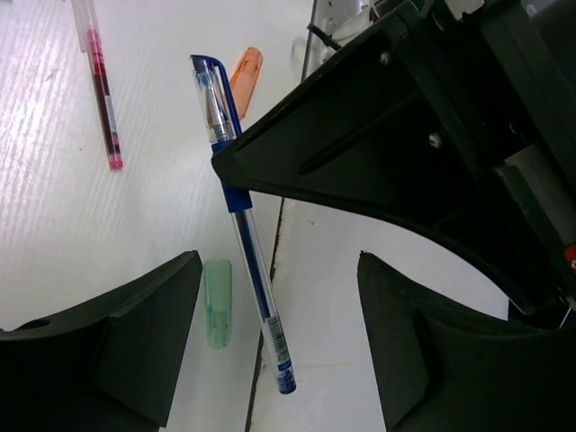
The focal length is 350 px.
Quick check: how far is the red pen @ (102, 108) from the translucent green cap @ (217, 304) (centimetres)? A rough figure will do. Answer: I'd say 20 centimetres.
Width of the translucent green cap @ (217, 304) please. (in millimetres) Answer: I'd put it at 26 millimetres.
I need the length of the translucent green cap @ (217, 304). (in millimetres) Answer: I'd put the translucent green cap @ (217, 304) at 86 millimetres.
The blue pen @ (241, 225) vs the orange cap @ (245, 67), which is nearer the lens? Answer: Should be the blue pen.
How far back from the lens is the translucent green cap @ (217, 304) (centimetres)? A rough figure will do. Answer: Depth: 34 centimetres.
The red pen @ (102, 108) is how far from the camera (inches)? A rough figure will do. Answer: Looks like 11 inches.
